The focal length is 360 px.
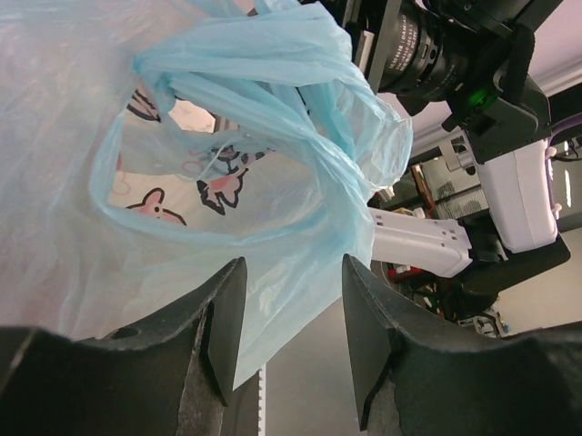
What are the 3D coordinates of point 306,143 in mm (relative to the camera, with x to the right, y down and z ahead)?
(4, -30, 139)

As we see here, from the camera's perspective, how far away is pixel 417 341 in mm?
67

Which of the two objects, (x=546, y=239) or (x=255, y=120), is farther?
(x=546, y=239)

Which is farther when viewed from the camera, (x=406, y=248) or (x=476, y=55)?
(x=406, y=248)

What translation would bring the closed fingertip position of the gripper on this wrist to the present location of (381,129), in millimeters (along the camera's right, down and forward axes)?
(39, -58, 7)

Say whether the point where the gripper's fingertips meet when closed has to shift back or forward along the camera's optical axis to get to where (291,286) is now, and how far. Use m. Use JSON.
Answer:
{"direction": "forward", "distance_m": 0.037}

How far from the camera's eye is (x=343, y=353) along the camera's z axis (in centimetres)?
66.3

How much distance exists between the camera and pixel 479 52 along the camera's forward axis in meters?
0.251

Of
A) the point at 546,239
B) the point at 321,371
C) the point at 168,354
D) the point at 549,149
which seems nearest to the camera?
the point at 168,354

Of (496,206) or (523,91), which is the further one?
(496,206)

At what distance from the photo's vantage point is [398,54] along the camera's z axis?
213 millimetres

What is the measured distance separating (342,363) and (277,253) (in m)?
0.526

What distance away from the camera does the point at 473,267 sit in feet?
1.450

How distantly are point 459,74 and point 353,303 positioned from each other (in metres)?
0.208

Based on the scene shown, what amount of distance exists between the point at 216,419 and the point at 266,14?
13.4 cm

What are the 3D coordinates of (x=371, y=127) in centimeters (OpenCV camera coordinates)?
(3.2, -3.9, 15.2)

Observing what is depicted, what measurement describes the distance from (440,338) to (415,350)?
0.014m

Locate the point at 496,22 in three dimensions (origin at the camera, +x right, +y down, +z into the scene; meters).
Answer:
(0.126, -0.124, 0.221)

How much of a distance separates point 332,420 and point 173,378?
1.858 feet

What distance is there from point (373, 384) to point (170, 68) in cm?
13.0

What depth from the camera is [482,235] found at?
17.70 inches

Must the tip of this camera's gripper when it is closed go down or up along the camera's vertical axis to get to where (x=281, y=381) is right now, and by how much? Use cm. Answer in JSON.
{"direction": "down", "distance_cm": 20.0}

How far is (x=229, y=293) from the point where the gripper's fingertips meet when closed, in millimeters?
44

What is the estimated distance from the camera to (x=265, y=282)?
187 mm

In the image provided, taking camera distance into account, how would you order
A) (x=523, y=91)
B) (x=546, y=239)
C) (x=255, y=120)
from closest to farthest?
(x=255, y=120)
(x=523, y=91)
(x=546, y=239)

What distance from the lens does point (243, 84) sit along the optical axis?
140mm

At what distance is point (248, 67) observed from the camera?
13.1 centimetres
